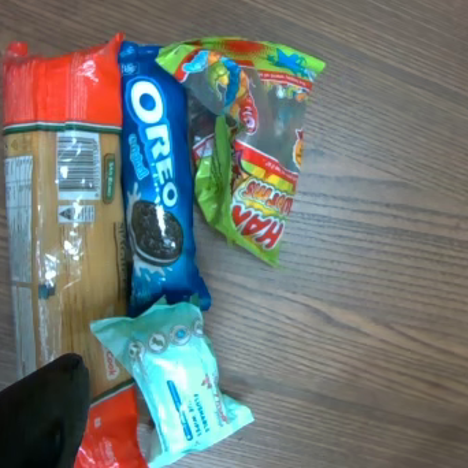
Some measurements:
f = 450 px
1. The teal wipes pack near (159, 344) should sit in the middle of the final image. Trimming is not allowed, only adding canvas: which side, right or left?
Left.
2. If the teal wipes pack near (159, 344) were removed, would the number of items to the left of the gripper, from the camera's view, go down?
Yes.
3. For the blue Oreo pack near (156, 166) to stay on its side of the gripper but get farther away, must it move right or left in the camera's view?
Left.
